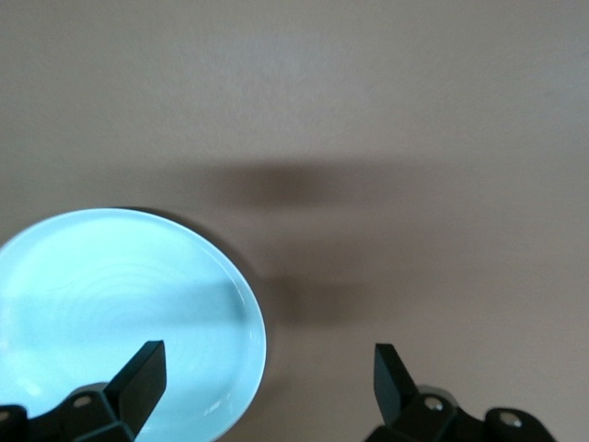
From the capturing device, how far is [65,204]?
0.23 m

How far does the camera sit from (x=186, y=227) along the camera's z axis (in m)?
0.22

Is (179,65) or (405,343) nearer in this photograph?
(179,65)

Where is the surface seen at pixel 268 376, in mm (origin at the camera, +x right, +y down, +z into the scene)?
(-21, 113, 261)

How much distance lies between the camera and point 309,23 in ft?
0.69

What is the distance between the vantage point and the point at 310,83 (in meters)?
0.22

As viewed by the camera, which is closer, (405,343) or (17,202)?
(17,202)

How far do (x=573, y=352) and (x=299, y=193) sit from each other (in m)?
0.25

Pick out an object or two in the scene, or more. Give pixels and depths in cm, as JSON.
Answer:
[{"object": "plate", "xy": [121, 313], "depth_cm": 24.2}]

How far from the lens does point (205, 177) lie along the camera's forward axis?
22.6 cm

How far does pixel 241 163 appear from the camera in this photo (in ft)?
0.74

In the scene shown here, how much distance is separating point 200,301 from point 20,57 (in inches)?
7.09

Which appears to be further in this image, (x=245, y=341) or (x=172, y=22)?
(x=245, y=341)

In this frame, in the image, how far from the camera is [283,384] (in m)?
0.26

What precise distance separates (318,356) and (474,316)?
0.12 meters

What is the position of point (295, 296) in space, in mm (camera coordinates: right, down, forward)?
(-1, 51, 248)

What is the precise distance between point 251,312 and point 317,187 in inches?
3.77

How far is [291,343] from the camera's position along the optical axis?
0.26 meters
